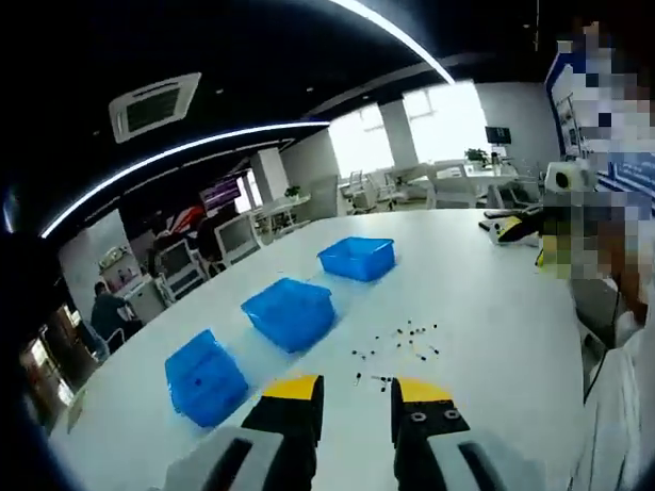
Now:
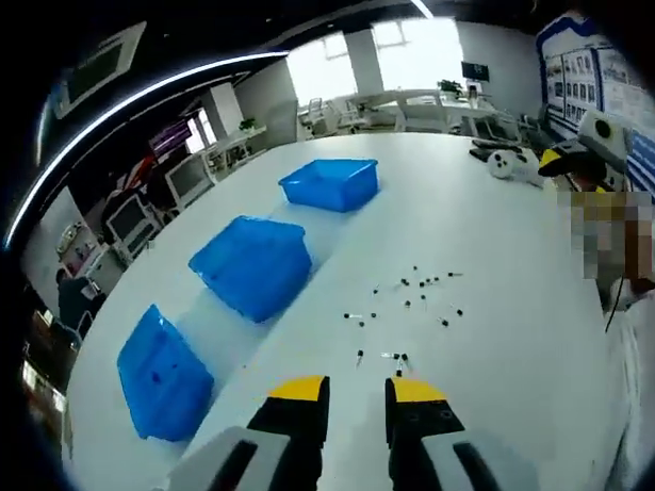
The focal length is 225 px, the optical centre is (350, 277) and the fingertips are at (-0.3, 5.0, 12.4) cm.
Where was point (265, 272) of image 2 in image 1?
[299, 316]
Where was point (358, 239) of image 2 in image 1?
[374, 302]
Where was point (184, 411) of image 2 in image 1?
[219, 405]
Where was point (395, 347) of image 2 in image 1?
[385, 374]
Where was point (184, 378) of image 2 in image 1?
[225, 382]
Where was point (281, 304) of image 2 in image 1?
[310, 342]
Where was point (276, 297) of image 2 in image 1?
[306, 337]
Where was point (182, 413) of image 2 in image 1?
[217, 407]
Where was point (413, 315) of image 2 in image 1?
[402, 353]
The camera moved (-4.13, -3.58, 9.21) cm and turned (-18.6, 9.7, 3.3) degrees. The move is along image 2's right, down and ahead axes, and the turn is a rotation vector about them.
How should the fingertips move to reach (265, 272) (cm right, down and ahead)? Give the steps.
Match in image 1: (299, 316)
Lens distortion: too large to triangulate
Depth: about 22.8 cm
Right of the camera: about -9.0 cm
Down from the camera: about -0.6 cm
From the fingertips = (right, down, depth) - fingertips = (-9.0, -0.6, 22.8) - (-0.3, 5.0, 12.4) = (-8.7, -5.6, 10.4) cm
Would the fingertips close on that exact spot? no
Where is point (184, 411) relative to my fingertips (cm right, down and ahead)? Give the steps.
Match in image 1: (219, 405)
Lens distortion: too large to triangulate
Depth: about 16.0 cm
Right of the camera: about -17.9 cm
Down from the camera: about 14.5 cm
From the fingertips = (right, down, depth) - fingertips = (-17.9, 14.5, 16.0) - (-0.3, 5.0, 12.4) = (-17.6, 9.5, 3.6) cm
Would the fingertips close on that exact spot? no
